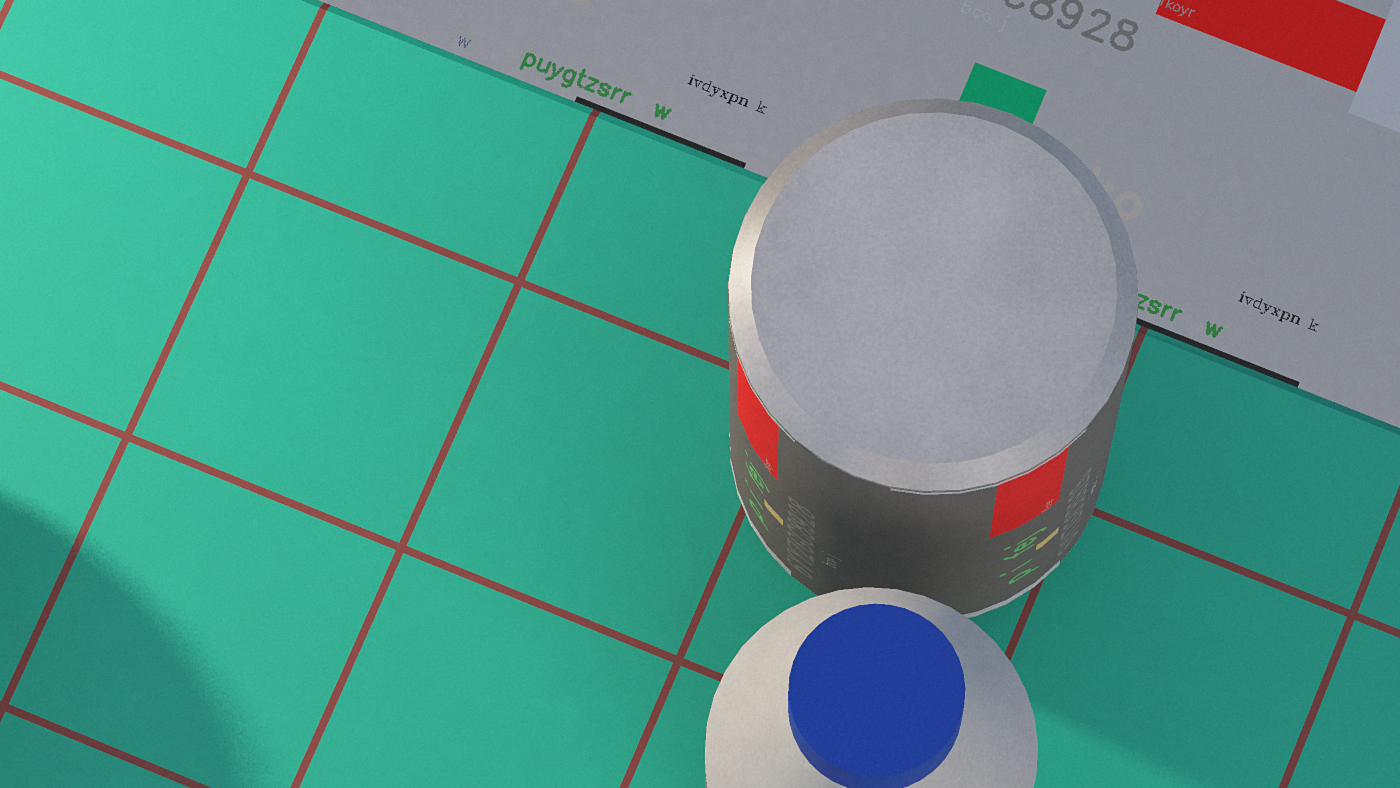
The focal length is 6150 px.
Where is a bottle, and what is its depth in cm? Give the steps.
Location: (870, 701)
Opposite edges: (718, 687), (1024, 687)
Size in the image = 1024 - 718 = 306 px
Actual size ≈ 5.4 cm
Depth = focal length * actual size / size in the image = 6150 * 5.4 / 306 = 108.5 cm
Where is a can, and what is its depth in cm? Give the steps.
Location: (927, 353)
Opposite edges: (728, 324), (1124, 383)
Size in the image = sqrt((1124 - 728)^2 + (383 - 324)^2) = 400 px
Actual size ≈ 7.2 cm
Depth = focal length * actual size / size in the image = 6150 * 7.2 / 400 = 110.7 cm
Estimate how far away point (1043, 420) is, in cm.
109.9
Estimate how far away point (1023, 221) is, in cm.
110.9
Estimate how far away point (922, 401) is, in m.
1.100
